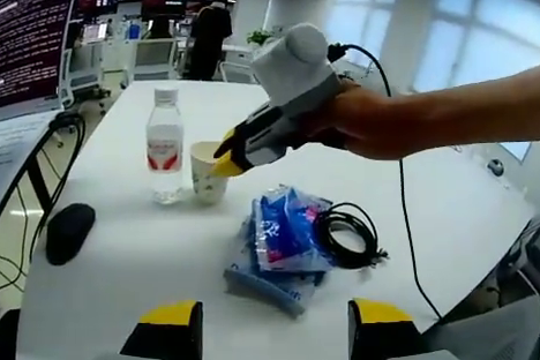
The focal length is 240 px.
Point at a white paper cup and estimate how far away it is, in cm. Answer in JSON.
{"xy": [208, 187], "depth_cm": 34.9}
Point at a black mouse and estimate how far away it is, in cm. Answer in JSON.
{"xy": [69, 226], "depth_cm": 23.6}
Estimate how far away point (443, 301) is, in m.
0.30
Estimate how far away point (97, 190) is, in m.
0.33
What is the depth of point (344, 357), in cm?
22.0
